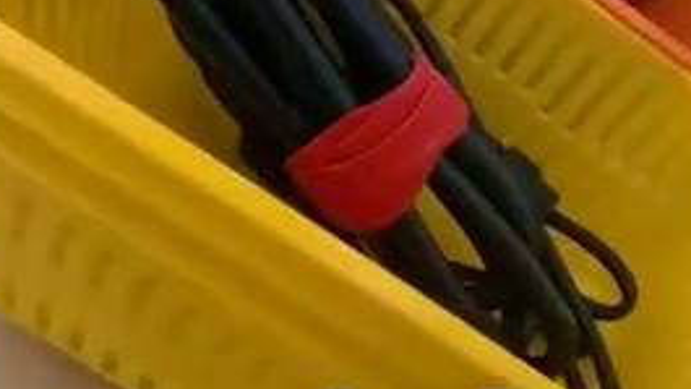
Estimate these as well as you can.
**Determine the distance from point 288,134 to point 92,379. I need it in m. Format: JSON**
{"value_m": 0.066}

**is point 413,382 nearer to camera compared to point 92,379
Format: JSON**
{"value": true}

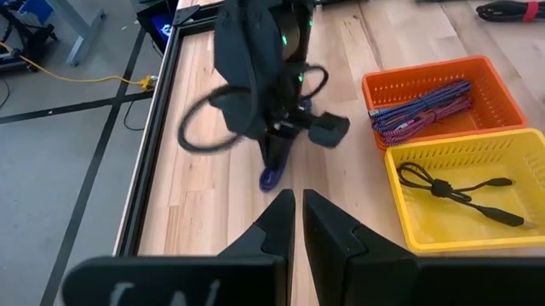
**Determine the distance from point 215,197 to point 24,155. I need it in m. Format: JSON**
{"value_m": 2.100}

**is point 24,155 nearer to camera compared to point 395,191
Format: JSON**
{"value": false}

